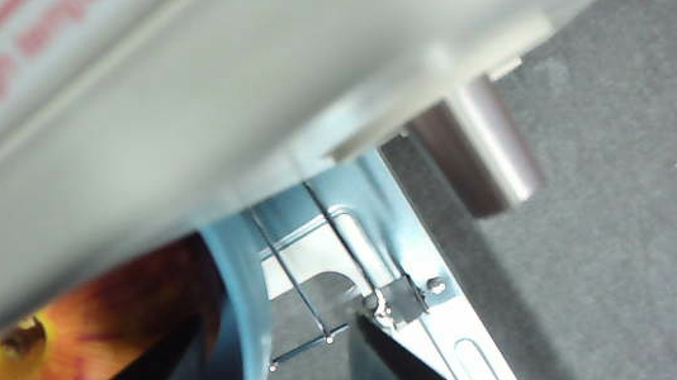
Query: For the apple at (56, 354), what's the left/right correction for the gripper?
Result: Around 0.049 meters left.
